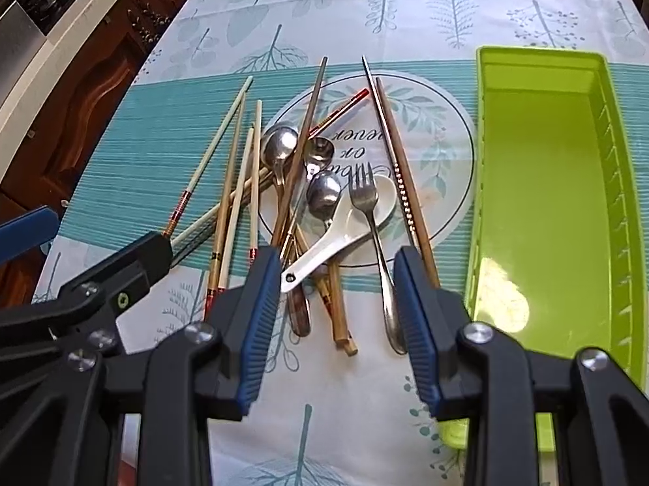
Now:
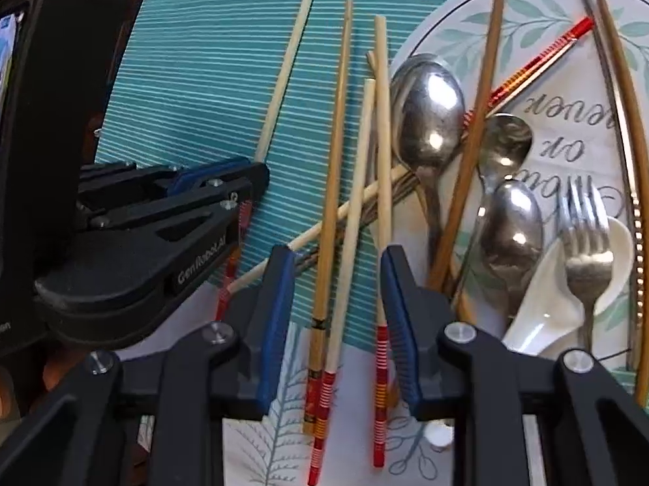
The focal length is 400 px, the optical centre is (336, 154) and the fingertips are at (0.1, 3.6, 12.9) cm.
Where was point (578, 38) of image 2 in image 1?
[361, 100]
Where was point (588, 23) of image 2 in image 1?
[366, 91]
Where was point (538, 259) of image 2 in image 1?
[337, 204]
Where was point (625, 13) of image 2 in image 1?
[393, 86]
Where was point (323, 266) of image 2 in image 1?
[219, 227]
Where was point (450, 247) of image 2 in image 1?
[289, 208]
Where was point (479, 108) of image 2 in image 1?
[302, 135]
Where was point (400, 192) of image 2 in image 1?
[264, 183]
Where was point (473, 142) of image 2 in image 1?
[298, 153]
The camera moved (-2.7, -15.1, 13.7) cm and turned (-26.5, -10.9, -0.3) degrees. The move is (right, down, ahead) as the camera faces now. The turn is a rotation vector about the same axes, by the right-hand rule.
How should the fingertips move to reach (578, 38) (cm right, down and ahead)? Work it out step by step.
In image 1: (361, 100)
Lens distortion: too large to triangulate
Depth ≈ 15.6 cm
Right of the camera ≈ 11.3 cm
Down from the camera ≈ -5.4 cm
Offset = (right, down, depth) - fingertips = (11.3, -5.4, 15.6) - (0.1, 3.6, 12.9) = (11.2, -9.0, 2.7) cm
Would the fingertips close on that exact spot? no
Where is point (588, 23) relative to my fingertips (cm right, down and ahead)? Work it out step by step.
In image 1: (366, 91)
Lens distortion: too large to triangulate
Depth ≈ 15.5 cm
Right of the camera ≈ 11.9 cm
Down from the camera ≈ -6.2 cm
Offset = (right, down, depth) - fingertips = (11.9, -6.2, 15.5) - (0.1, 3.6, 12.9) = (11.8, -9.8, 2.6) cm
Would the fingertips close on that exact spot? no
